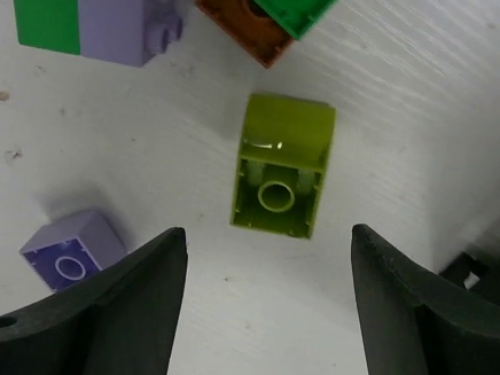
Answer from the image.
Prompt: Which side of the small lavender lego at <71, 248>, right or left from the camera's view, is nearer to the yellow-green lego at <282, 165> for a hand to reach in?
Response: Right.

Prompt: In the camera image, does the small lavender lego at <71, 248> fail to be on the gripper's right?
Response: Yes.

